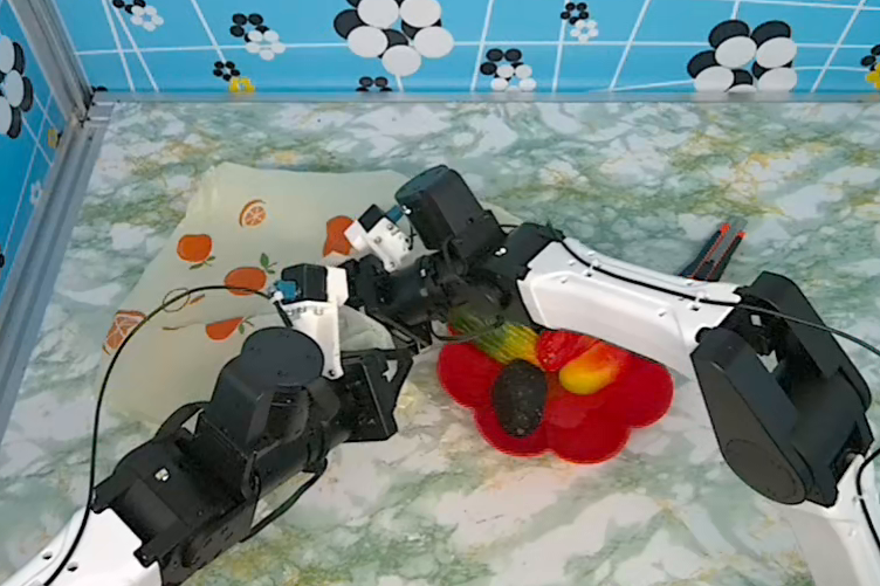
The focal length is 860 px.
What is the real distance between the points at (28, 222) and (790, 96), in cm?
108.9
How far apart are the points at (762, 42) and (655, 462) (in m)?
0.619
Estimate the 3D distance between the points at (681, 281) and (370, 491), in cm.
44.0
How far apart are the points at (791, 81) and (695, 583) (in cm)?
72.6
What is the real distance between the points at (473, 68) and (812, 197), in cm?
48.8
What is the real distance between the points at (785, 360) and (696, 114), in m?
0.652
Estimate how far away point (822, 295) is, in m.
1.036
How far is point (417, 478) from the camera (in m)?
0.894
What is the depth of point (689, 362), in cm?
55.2
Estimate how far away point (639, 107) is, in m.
1.226
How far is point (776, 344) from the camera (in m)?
0.601
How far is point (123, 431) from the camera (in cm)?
91.9
